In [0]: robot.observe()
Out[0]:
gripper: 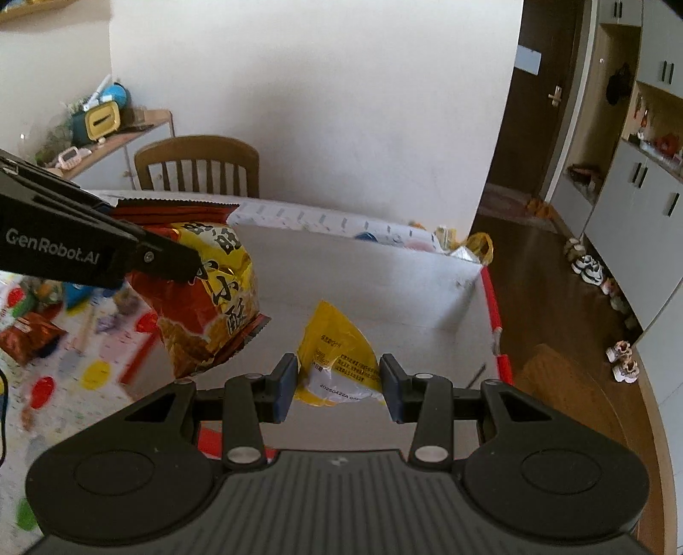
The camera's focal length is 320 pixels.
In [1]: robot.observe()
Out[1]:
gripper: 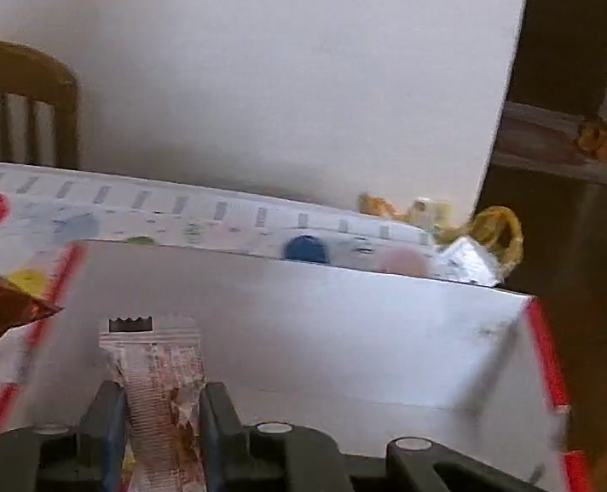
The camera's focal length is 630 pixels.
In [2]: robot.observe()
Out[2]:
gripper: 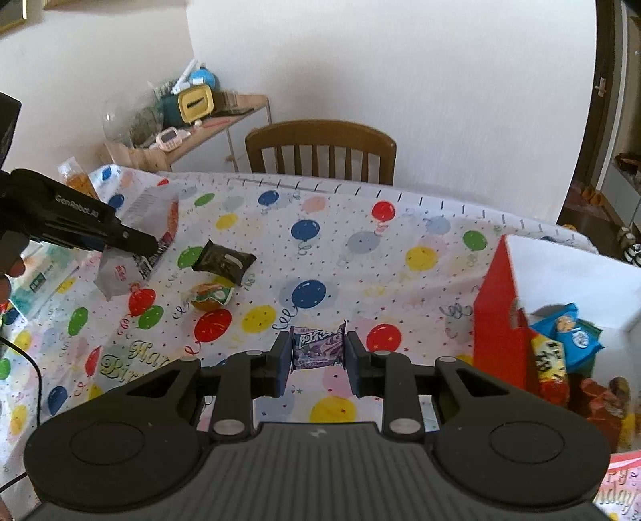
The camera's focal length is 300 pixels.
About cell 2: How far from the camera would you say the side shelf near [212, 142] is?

About 843mm from the camera.

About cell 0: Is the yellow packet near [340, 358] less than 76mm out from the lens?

No.

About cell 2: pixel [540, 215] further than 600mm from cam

Yes.

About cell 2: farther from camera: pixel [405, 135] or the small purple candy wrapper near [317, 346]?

Probably pixel [405, 135].

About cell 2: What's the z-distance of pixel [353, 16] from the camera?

Approximately 755mm.

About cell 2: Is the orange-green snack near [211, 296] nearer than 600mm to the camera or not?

Yes.

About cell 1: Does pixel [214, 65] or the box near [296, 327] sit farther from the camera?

pixel [214, 65]

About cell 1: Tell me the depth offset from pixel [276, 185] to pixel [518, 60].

Estimated 1363mm.

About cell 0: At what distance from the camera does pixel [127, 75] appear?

It's about 929mm away.

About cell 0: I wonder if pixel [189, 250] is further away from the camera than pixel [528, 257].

No.

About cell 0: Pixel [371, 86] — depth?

It's roughly 923mm from the lens.

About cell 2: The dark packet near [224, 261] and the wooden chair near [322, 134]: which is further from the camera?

The wooden chair is farther.

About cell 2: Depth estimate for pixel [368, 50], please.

Maybe 836mm.

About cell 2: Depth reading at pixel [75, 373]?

Roughly 282mm from the viewpoint.

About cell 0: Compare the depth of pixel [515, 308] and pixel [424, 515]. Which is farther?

I'd go with pixel [515, 308].

